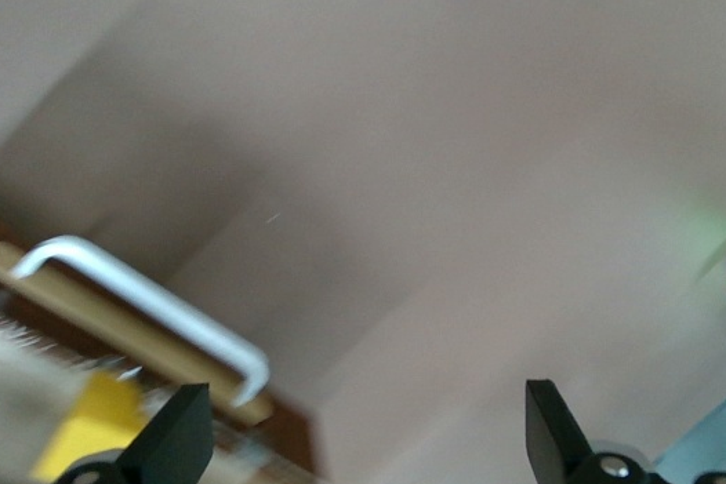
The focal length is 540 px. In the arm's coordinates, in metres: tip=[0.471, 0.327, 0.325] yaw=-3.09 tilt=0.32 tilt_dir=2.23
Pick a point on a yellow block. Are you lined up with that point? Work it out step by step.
Yellow block: pixel (105, 419)
Where the gripper would land: (317, 129)
Offset right in the picture ≈ -0.150 m
Offset up in the picture ≈ -0.133 m
Picture right, in the arm's axes = (cos(yaw), sin(yaw)) = (cos(-3.09), sin(-3.09)) = (-0.999, -0.052)
Picture up, in the arm's axes = (-sin(yaw), cos(yaw)) = (0.052, -0.999)
Move = offset right × picture right + offset up × picture up = -0.150 × (-0.999, -0.052) + (-0.133) × (0.052, -0.999) = (0.143, 0.141) m
New position = tip + move = (0.471, 0.327) + (0.143, 0.141) = (0.614, 0.468) m
Length of the move = √(0.143² + 0.141²) = 0.201 m
Lined up (within 0.02 m)? 0.201 ≥ 0.02, so no
